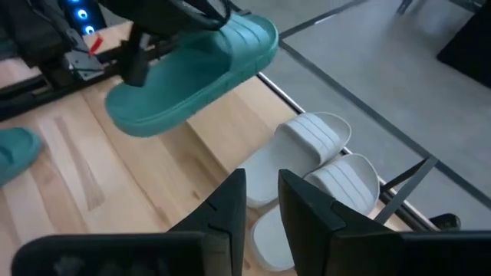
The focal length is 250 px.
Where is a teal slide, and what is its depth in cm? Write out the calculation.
Position in the image: (217, 58)
Edges: (114, 123), (270, 21)
Size in the image = sqrt((270 - 114)^2 + (123 - 21)^2) = 186 px
True size ≈ 23.0 cm
Depth = focal length * true size / size in the image = 250 * 23.0 / 186 = 30.9 cm
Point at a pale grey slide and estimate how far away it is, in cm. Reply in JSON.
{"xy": [309, 140], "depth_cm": 41.6}
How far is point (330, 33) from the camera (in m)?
2.350
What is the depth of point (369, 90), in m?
1.967
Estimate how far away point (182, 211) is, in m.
0.444
